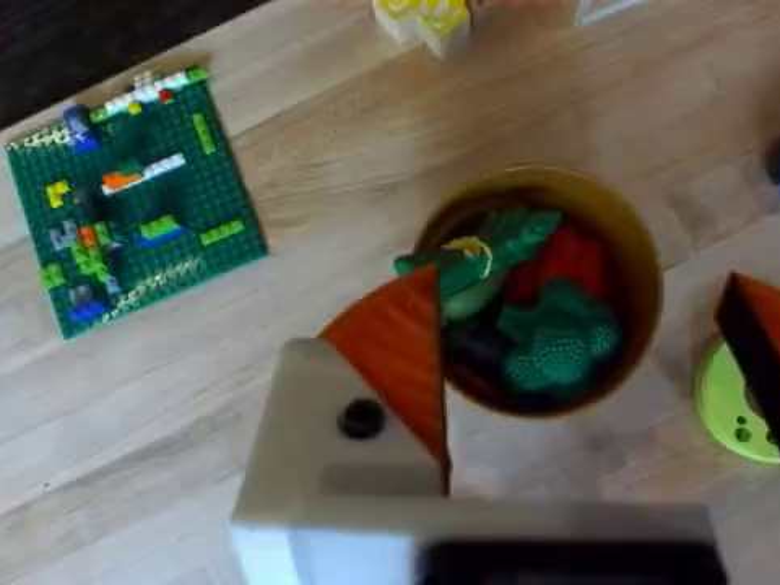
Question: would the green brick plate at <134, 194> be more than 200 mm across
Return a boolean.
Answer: false

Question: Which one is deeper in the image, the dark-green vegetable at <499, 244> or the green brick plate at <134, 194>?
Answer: It's the green brick plate.

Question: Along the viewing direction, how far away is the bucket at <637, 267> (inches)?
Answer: Around 14.0 in.

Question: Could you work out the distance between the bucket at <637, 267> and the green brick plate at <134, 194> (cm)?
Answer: That's roughly 37.7 cm.

